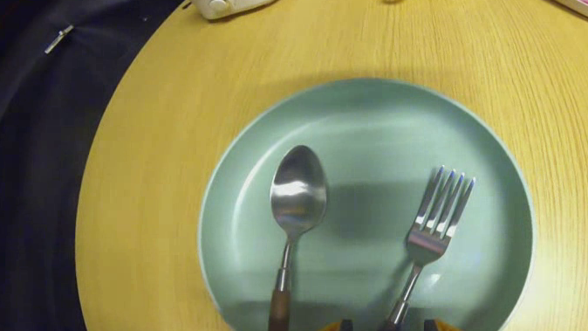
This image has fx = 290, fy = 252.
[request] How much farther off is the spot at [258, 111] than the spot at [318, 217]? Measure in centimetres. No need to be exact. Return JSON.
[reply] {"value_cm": 7}
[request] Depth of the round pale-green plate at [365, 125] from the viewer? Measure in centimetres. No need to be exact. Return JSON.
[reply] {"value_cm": 20}
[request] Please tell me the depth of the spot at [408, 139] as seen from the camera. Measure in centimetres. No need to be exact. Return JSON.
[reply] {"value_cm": 18}
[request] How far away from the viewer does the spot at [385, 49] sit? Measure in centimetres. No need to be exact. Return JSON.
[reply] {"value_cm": 23}
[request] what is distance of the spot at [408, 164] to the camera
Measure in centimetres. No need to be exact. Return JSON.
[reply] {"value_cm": 18}
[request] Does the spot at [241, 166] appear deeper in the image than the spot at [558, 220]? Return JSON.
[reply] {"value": true}
